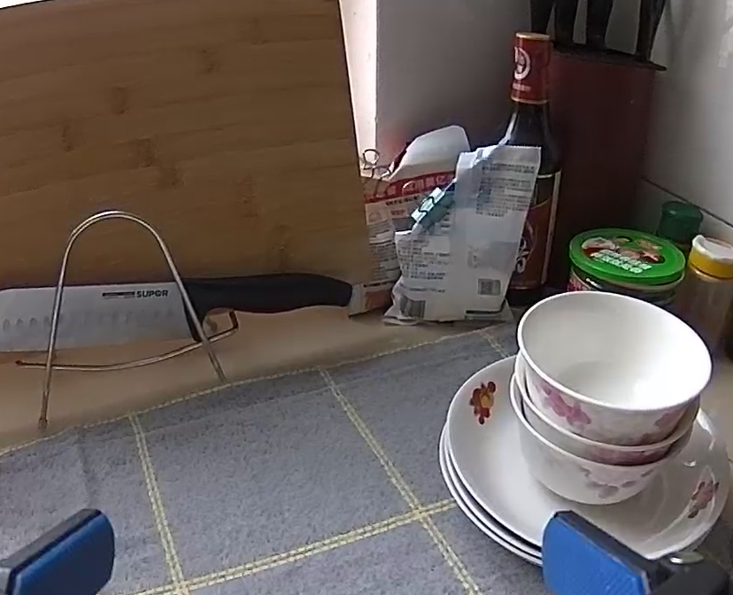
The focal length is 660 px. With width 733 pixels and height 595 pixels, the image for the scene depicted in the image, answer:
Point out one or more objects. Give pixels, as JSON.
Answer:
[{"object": "bowls", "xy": [607, 404]}]

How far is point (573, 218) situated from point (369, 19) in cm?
25.4

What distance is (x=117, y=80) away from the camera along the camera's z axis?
0.420 metres

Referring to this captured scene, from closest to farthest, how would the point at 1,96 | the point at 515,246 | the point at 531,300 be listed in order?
the point at 1,96
the point at 515,246
the point at 531,300

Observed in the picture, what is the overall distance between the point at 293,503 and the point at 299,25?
1.122 feet

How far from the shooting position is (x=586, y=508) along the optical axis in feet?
1.151

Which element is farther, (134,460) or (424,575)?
(134,460)

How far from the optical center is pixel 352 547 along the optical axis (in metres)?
0.353

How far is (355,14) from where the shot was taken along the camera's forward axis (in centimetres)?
56.0

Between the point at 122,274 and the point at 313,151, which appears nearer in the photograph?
the point at 122,274

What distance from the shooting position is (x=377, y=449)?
42.7 centimetres

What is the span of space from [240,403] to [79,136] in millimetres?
221

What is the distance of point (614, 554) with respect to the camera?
11.0 centimetres

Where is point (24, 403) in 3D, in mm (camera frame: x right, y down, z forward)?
(-263, 77, 455)

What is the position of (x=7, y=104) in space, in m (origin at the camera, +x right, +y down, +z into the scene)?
(-0.240, -0.136, 0.388)

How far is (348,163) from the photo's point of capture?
0.503 m

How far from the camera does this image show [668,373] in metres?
0.348

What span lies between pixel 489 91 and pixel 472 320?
0.225m
